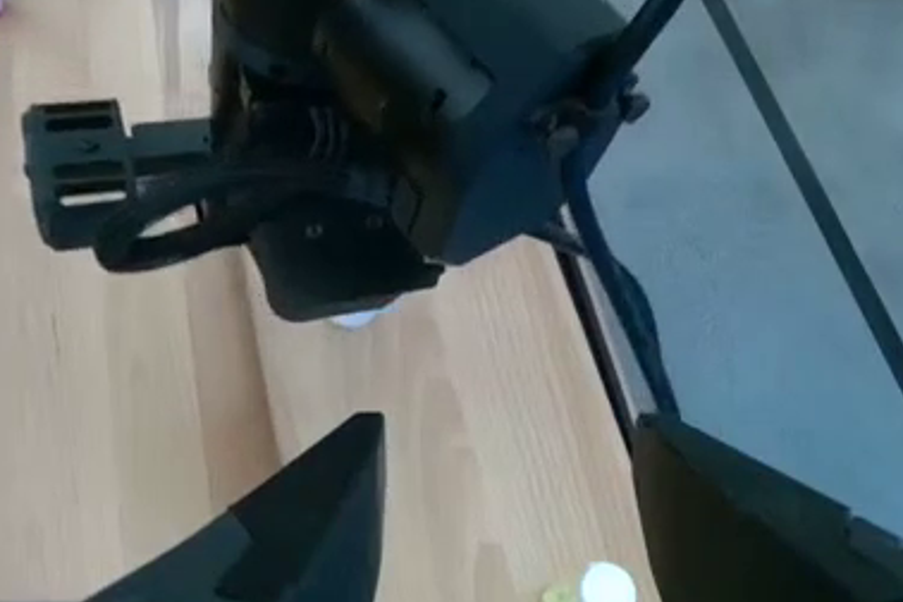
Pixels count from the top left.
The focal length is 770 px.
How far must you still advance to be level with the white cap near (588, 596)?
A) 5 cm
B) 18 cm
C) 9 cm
B) 18 cm
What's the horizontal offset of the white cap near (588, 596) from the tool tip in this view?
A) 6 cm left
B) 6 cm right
B) 6 cm right
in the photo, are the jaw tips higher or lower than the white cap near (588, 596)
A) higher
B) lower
A) higher
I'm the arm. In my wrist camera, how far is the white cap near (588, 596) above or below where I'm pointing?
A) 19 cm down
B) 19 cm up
A) 19 cm down
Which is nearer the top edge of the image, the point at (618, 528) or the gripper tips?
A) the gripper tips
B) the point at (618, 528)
A) the gripper tips
